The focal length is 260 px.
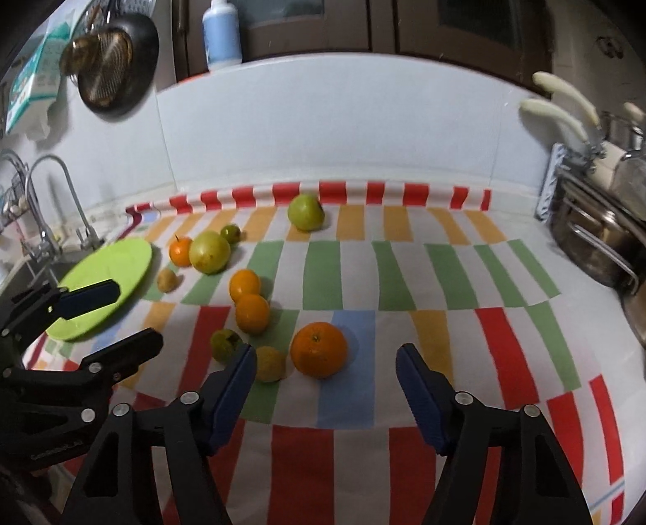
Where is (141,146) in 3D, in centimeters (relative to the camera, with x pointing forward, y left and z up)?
(36.6, 35.2, 23.2)

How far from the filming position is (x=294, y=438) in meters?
0.140

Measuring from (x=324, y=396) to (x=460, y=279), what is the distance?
0.631 feet

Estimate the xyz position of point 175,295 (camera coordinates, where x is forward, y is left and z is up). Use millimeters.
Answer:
(257, 169, -36)

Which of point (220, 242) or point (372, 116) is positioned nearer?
point (220, 242)

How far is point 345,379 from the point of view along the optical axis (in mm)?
175

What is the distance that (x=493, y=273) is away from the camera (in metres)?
0.258

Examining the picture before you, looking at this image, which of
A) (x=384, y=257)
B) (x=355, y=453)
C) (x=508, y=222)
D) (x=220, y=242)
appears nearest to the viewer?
(x=355, y=453)

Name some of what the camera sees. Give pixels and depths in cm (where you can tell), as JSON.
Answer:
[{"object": "green apple", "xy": [305, 212], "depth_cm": 32.0}, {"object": "small green fruit", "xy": [225, 344], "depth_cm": 17.9}, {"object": "pan", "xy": [112, 71]}, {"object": "striped cloth", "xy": [405, 278], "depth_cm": 26.1}, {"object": "large pale green fruit", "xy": [209, 252], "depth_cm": 26.1}, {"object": "empty green plate", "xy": [106, 274]}]

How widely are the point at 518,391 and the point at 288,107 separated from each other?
44.7 cm

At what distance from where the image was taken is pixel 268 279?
0.271 metres

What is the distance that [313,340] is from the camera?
0.169 metres

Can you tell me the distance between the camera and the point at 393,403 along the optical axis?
156 millimetres

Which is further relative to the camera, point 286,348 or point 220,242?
point 220,242

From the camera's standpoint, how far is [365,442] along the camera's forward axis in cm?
13.5

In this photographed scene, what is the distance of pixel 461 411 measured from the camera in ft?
0.199

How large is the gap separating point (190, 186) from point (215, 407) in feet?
1.506

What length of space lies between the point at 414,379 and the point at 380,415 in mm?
90
